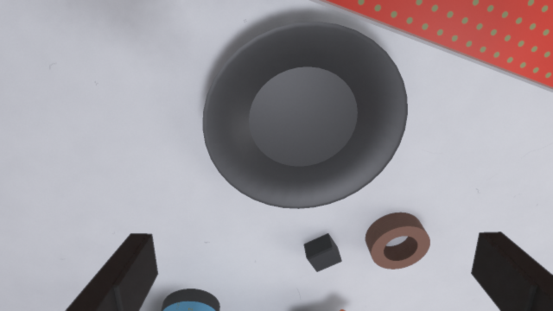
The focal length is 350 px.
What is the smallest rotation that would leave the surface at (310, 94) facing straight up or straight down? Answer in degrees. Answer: ~0°
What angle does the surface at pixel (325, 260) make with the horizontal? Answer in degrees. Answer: ~0°
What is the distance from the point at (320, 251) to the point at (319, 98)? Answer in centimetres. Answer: ~14.3 cm
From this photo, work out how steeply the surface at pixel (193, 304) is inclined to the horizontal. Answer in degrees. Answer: ~89°
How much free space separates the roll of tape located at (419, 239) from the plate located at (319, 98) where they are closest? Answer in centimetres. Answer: ~5.6 cm
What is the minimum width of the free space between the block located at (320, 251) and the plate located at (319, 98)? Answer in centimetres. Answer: ~4.9 cm
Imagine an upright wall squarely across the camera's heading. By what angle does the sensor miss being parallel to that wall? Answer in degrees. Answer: ~58°
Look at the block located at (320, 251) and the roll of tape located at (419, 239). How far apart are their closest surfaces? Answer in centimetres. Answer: ~2.7 cm
